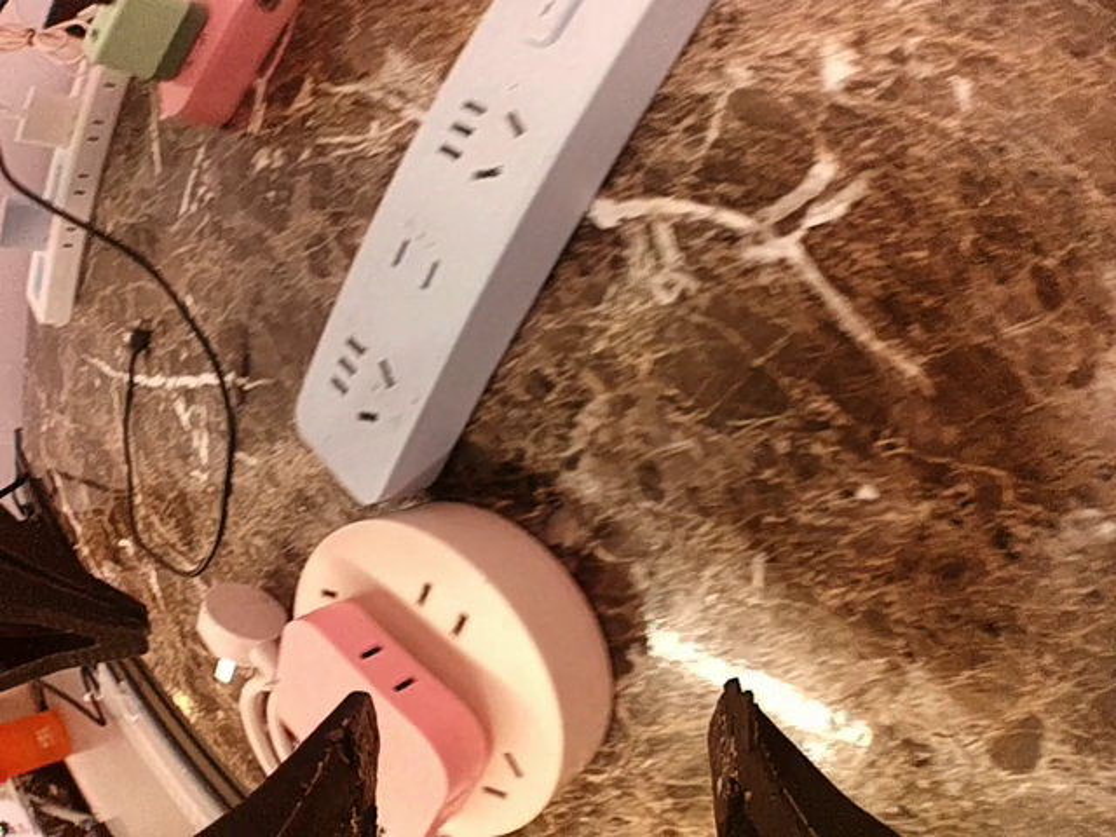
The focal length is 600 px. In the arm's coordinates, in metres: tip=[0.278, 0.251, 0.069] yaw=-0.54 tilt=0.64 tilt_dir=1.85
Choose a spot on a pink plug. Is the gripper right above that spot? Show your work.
Pink plug: at (339, 653)
Going straight down, the gripper lands at: (655, 616)
Offset right in the image ~ -0.066 m
Offset up in the image ~ -0.008 m
Image right, in the arm's axes = (cos(yaw), sin(yaw)) = (cos(-0.54), sin(-0.54)) = (0.858, -0.514)
Image up, in the arm's axes = (-sin(yaw), cos(yaw)) = (0.514, 0.858)
Move = offset right * image right + offset up * image up = -0.066 * (0.858, -0.514) + (-0.008) * (0.514, 0.858) = (-0.061, 0.027) m
Goal = tip + move = (0.278, 0.251) + (-0.061, 0.027) = (0.217, 0.278) m
Length of the move = sqrt((-0.061)**2 + 0.027**2) = 0.067 m
Lined up (within 0.02 m)? 0.067 >= 0.02, so no
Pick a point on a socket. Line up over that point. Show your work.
Socket: at (544, 96)
Going straight down, the gripper lands at: (655, 616)
Offset right in the image ~ -0.015 m
Offset up in the image ~ 0.124 m
Image right, in the arm's axes = (cos(yaw), sin(yaw)) = (cos(-0.54), sin(-0.54)) = (0.858, -0.514)
Image up, in the arm's axes = (-sin(yaw), cos(yaw)) = (0.514, 0.858)
Move = offset right * image right + offset up * image up = -0.015 * (0.858, -0.514) + 0.124 * (0.514, 0.858) = (0.051, 0.114) m
Goal = tip + move = (0.278, 0.251) + (0.051, 0.114) = (0.329, 0.365) m
Length of the move = sqrt(0.051**2 + 0.114**2) = 0.125 m
Already lined up (within 0.02 m)? 0.125 >= 0.02, so no
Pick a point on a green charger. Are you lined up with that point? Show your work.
Green charger: at (145, 39)
Going straight down, the gripper lands at: (655, 616)
Offset right in the image ~ -0.194 m
Offset up in the image ~ 0.214 m
Image right, in the arm's axes = (cos(yaw), sin(yaw)) = (cos(-0.54), sin(-0.54)) = (0.858, -0.514)
Image up, in the arm's axes = (-sin(yaw), cos(yaw)) = (0.514, 0.858)
Move = offset right * image right + offset up * image up = -0.194 * (0.858, -0.514) + 0.214 * (0.514, 0.858) = (-0.056, 0.283) m
Goal = tip + move = (0.278, 0.251) + (-0.056, 0.283) = (0.222, 0.534) m
Length of the move = sqrt((-0.056)**2 + 0.283**2) = 0.288 m
Lined up (within 0.02 m)? 0.288 >= 0.02, so no
